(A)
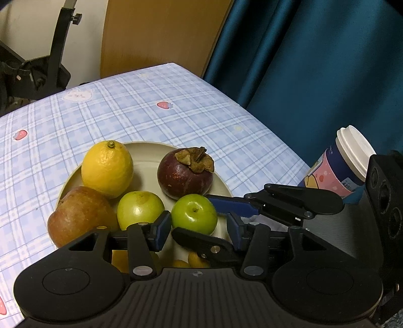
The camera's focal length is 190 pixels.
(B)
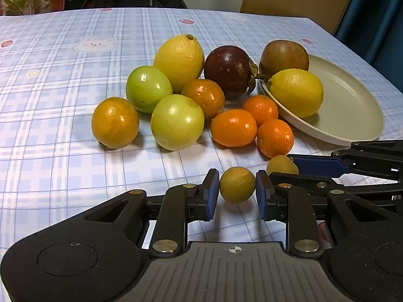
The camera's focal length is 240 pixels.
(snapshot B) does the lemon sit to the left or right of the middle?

Right

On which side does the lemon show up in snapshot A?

Left

